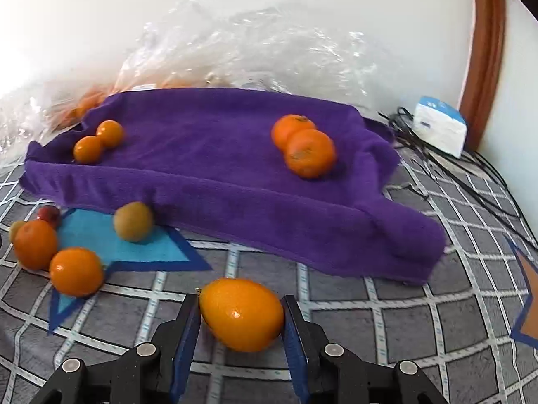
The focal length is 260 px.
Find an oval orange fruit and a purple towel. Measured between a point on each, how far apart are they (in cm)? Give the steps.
Oval orange fruit: at (240, 310), depth ≈ 10.0 cm
Purple towel: at (199, 156), depth ≈ 23.1 cm
Offset across the image ≈ 11.3 cm
Depth offset = 23.1 - 10.0 = 13.1 cm
Distance = √(offset across the image² + depth offset²) = √(11.3² + 13.1²) = 17.3 cm
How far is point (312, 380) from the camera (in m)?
0.067
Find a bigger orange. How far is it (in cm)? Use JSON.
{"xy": [34, 243], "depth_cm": 13.9}
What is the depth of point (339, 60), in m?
0.288
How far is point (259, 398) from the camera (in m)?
0.100
